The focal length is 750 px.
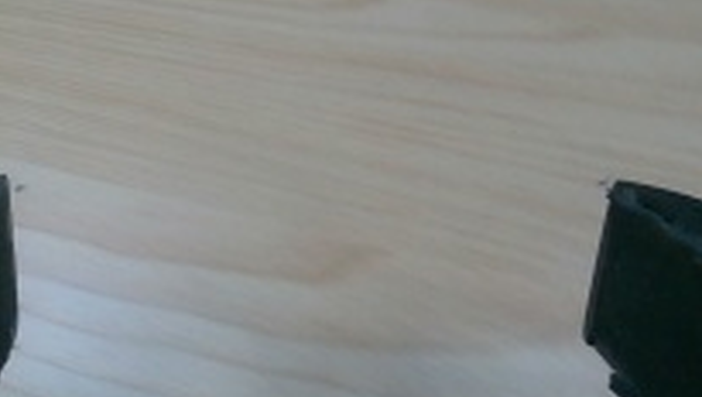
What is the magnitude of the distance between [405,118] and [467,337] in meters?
0.065

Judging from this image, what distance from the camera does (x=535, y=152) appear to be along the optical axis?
0.204m

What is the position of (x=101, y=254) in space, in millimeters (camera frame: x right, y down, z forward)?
(-58, 13, 167)

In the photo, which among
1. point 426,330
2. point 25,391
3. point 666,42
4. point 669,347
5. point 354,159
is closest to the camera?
point 669,347

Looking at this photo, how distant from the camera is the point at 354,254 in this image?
0.579 ft

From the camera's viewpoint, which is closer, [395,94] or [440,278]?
[440,278]

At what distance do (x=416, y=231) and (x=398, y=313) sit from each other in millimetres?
23

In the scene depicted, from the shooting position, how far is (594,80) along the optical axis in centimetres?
22.4

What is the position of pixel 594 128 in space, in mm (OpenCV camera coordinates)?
(63, -19, 211)

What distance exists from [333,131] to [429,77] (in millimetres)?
36

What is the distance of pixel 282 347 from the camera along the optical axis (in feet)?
0.522

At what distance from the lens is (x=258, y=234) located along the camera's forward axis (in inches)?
6.95

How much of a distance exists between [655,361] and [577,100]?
0.138 m

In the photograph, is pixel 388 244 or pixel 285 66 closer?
pixel 388 244

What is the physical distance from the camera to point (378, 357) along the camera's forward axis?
16.1cm

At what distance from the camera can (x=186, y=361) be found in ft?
0.505

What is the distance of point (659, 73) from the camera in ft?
0.749

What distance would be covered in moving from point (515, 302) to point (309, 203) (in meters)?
0.052

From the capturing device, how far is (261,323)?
16.2 centimetres

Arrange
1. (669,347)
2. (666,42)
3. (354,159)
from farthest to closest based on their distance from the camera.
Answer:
(666,42), (354,159), (669,347)

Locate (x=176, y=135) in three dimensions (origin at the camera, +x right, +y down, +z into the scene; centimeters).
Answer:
(-4.6, -1.7, 19.3)

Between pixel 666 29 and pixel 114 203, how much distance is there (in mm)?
173

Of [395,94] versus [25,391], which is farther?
[395,94]
